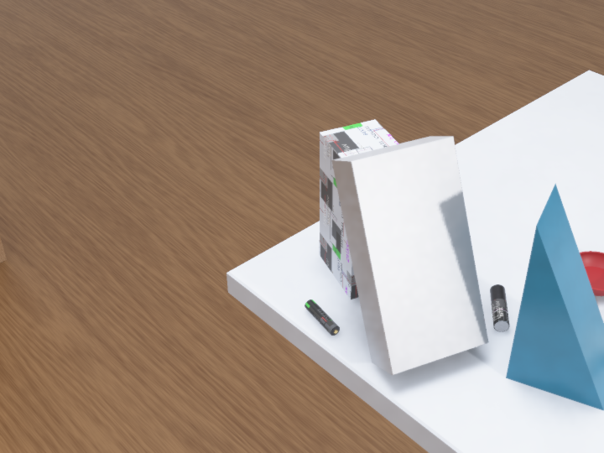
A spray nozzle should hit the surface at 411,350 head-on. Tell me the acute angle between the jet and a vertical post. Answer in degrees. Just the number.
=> 61
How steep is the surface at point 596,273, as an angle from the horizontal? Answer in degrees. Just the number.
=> 0
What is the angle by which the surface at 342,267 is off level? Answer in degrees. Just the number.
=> 90
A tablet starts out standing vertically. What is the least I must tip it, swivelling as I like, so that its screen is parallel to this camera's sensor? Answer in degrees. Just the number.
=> 37
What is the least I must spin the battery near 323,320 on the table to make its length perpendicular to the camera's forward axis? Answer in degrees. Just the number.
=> 58
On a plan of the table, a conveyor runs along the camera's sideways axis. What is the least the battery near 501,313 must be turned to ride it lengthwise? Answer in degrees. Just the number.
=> 84
